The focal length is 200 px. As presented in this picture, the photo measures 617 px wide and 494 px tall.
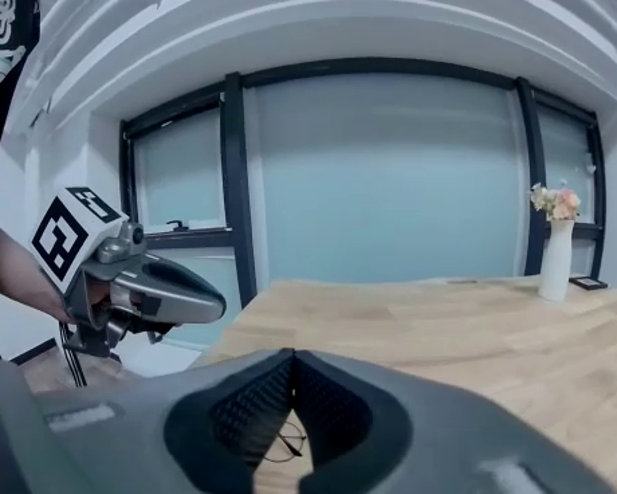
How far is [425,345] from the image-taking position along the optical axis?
13.55 inches

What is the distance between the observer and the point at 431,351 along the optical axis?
1.073ft

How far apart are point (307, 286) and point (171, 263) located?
1.754 feet

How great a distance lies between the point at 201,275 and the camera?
1228 millimetres

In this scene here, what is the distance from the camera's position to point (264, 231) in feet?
3.78

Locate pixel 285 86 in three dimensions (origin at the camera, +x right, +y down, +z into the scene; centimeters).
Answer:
(-11.8, -93.9, 100.2)

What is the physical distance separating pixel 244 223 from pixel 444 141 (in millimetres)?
1206

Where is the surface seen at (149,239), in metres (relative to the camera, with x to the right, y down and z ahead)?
(-1.119, -0.056, 1.184)

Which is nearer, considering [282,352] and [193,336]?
[282,352]

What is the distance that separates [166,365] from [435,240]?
79.92 inches

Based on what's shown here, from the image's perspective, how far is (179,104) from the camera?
100.2 centimetres

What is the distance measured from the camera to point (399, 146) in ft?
3.29

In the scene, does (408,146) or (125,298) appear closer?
(125,298)

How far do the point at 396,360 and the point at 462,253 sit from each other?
1.06 m

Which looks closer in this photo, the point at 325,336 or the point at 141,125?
the point at 325,336

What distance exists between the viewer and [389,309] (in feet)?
1.65

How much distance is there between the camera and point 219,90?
0.97 meters
